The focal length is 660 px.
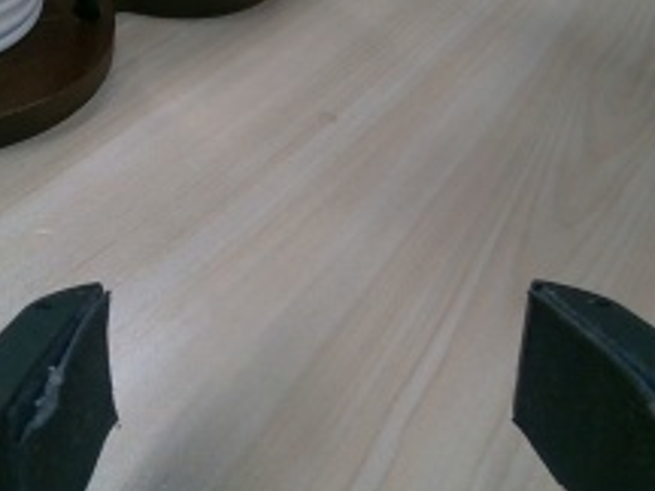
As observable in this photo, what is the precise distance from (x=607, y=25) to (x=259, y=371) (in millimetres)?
263

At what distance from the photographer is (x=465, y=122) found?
0.240 metres

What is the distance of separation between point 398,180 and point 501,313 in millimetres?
52

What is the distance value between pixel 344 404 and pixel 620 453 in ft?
0.265

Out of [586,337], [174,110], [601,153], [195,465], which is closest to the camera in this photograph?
[586,337]

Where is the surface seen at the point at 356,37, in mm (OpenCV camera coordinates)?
(10, -77, 254)

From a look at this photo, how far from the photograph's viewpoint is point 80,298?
3.50 inches

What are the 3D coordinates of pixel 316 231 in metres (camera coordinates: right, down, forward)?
(-0.003, -0.004, 0.184)

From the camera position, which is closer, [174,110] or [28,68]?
[28,68]

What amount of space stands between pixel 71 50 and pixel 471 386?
14.2cm

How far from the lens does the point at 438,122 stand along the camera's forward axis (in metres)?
0.235

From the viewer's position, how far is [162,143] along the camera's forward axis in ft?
0.613

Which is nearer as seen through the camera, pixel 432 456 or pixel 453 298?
pixel 432 456

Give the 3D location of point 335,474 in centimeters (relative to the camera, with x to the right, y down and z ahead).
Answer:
(0.1, 4.9, 14.0)

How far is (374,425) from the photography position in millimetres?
151

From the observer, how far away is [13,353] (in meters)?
0.073

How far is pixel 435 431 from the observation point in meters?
0.155

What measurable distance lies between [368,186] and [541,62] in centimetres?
12.5

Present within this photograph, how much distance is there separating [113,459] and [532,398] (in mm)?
80

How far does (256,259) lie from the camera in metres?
0.171

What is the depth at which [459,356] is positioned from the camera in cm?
17.2

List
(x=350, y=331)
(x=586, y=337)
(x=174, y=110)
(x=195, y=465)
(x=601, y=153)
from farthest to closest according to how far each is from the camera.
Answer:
(x=601, y=153), (x=174, y=110), (x=350, y=331), (x=195, y=465), (x=586, y=337)

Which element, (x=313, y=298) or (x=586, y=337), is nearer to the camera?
(x=586, y=337)
